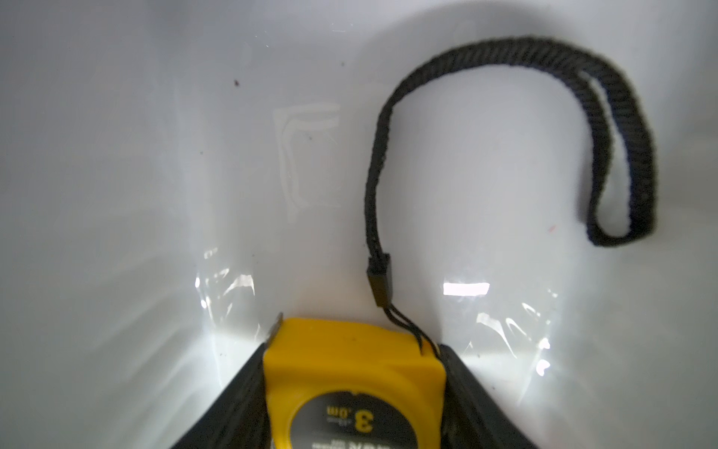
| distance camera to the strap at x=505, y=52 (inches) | 2.4 |
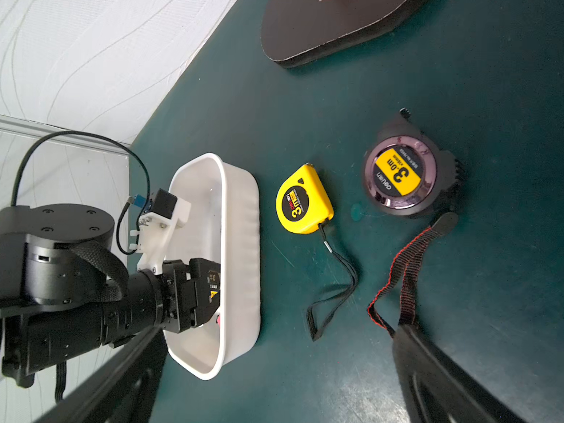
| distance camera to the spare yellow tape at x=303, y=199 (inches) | 9.8 |
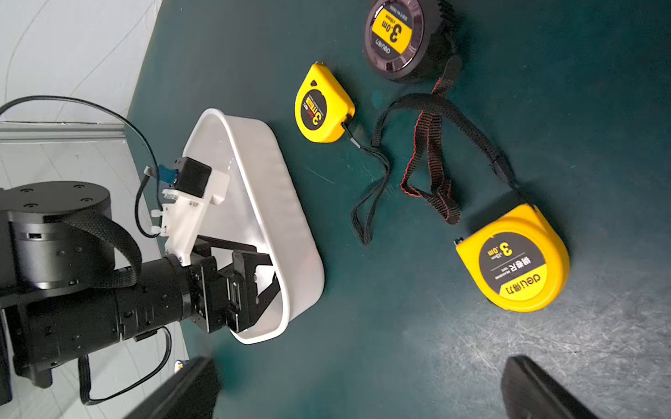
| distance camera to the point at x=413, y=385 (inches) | 11.2 |
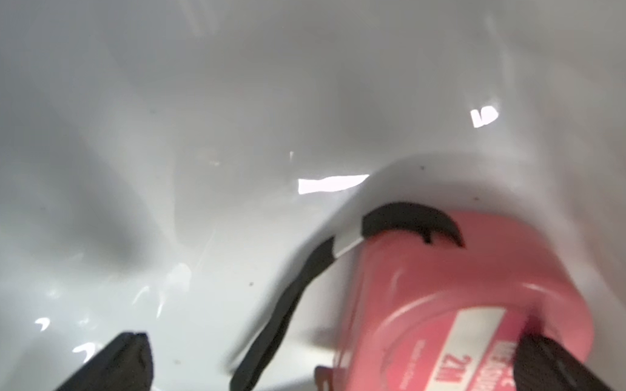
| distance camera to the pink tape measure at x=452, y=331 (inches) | 3.8 |
